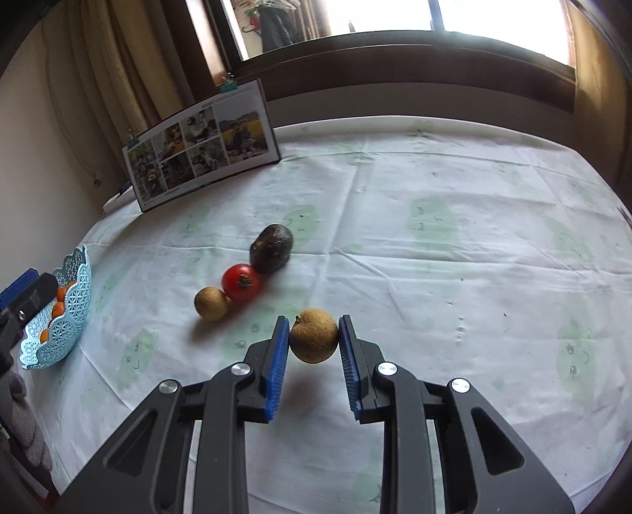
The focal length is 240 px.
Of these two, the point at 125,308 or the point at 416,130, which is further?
the point at 416,130

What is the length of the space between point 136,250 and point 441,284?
373 millimetres

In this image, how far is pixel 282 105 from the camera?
0.625m

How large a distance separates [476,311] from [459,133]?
32.0 centimetres

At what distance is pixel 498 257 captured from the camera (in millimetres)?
147

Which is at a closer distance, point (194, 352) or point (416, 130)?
point (194, 352)

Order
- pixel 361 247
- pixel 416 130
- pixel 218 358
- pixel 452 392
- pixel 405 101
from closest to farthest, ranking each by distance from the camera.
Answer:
pixel 452 392, pixel 218 358, pixel 361 247, pixel 416 130, pixel 405 101

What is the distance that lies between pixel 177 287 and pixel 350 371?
0.192 meters

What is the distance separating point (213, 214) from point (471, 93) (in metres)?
0.686

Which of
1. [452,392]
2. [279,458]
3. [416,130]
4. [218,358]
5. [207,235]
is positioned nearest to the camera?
[452,392]

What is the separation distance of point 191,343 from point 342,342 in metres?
0.122

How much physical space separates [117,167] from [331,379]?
3.684 feet

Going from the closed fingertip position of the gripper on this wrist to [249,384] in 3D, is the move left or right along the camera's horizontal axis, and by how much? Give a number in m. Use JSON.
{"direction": "left", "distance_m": 0.023}

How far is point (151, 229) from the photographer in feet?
1.046

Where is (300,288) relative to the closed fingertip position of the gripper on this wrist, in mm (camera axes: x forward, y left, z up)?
(45, 11, 16)

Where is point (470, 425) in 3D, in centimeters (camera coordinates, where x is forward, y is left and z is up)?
(4.5, -4.3, -4.6)

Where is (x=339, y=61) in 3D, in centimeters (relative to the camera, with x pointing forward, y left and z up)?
(49.5, -7.0, 54.4)

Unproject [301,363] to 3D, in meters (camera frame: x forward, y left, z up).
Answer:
(0.134, 0.008, -0.061)

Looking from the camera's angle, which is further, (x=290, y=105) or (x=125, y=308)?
(x=290, y=105)

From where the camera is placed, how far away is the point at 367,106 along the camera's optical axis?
0.561 metres

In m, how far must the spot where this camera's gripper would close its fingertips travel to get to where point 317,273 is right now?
0.058

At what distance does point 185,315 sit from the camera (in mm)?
180

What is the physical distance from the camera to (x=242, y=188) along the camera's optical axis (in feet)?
1.038

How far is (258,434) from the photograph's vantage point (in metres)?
0.108

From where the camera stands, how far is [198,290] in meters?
0.198

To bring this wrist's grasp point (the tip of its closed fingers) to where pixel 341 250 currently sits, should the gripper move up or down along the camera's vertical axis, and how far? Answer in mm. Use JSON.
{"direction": "up", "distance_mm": 44}

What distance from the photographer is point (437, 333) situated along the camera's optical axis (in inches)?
4.93
